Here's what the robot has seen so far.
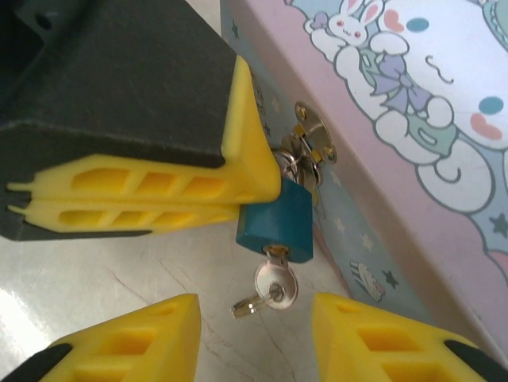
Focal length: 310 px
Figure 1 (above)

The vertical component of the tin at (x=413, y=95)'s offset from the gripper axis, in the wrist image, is 0.057 metres up.
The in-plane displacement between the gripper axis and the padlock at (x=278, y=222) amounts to 0.007 metres to the right and 0.023 metres up.
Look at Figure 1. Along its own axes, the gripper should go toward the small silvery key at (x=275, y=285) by 0.006 metres to the right and 0.004 metres up.
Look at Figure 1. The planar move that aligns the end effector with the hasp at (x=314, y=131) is 0.019 metres to the right and 0.045 metres up.
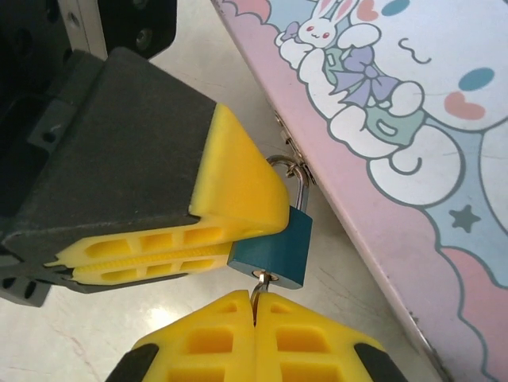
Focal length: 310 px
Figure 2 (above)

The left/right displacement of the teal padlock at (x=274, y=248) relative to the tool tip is 0.006 metres to the right.
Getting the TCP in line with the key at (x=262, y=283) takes 0.002 metres to the right and 0.004 metres up.
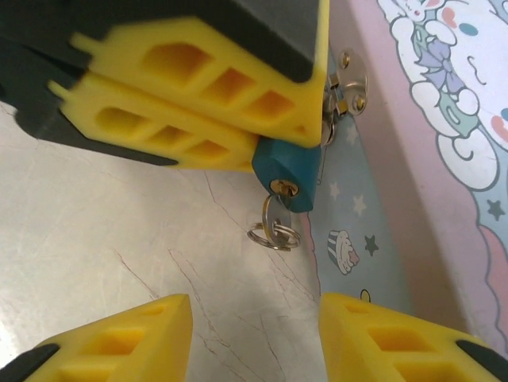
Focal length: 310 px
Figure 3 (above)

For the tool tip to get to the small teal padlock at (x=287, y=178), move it 0.009 metres to the right, 0.039 metres up and 0.009 metres forward.
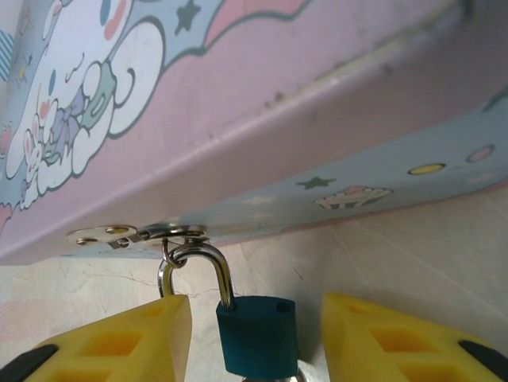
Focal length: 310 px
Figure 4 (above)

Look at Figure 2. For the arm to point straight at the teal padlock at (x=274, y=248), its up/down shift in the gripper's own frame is 0.015 metres up.
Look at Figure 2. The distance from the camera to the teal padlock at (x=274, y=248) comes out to 0.096 metres.
